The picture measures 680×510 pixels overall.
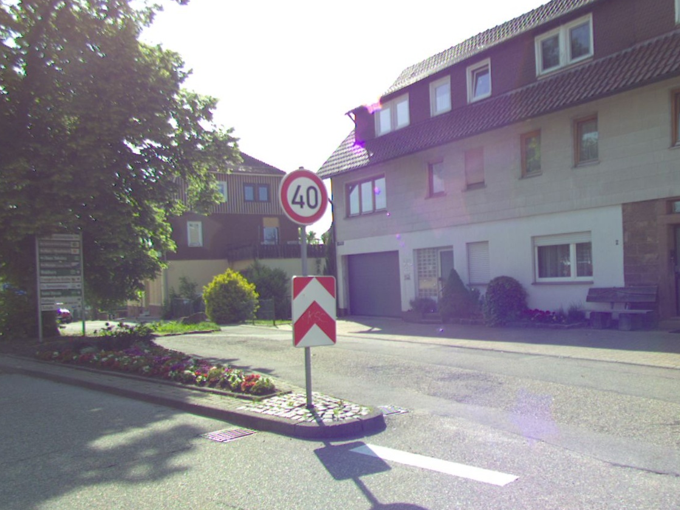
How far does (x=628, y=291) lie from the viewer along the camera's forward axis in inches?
528

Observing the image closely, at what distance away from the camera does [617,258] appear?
13893mm

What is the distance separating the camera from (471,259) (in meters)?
18.3

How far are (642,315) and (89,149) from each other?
1337 centimetres

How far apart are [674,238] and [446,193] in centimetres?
755

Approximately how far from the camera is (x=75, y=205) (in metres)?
15.7

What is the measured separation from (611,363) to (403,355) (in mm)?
4479

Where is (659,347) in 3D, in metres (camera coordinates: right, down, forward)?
(5.87, 1.64, 10.48)

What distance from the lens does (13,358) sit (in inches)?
553

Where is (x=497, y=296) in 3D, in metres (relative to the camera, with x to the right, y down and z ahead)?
(4.29, 1.09, 16.03)

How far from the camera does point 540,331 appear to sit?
14806mm

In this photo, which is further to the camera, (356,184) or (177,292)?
(177,292)

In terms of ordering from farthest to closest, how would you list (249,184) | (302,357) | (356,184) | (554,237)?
(249,184) → (356,184) → (554,237) → (302,357)

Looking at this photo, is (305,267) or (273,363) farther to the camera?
(305,267)

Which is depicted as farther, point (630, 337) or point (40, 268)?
point (40, 268)

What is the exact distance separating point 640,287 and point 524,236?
147 inches

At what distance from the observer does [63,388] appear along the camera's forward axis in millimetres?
10241

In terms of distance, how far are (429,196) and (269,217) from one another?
3034cm

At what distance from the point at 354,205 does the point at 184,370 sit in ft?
53.2

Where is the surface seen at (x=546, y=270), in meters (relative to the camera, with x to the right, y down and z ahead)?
(5.78, 0.42, 16.43)

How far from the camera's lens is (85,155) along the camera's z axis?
50.1 feet

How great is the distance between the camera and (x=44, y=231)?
14.9 meters

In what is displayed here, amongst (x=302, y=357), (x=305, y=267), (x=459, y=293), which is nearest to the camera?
(x=302, y=357)
